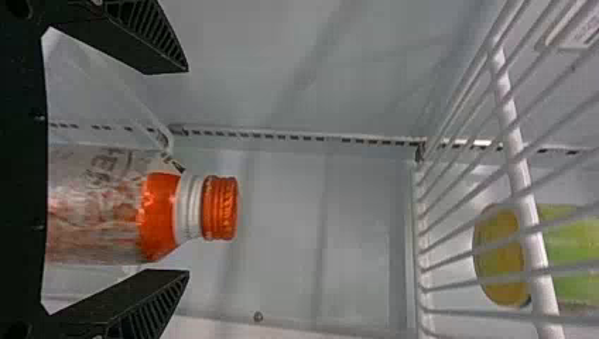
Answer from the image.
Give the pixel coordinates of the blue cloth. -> I'd need a view that shows the blue cloth, and this one doesn't.
What's the depth to the spot at <509, 191>? (Unit: m) -> 0.316 m
Are the camera and the spot at <428, 147> less than 0.72 m apart? Reply YES or NO. -> YES
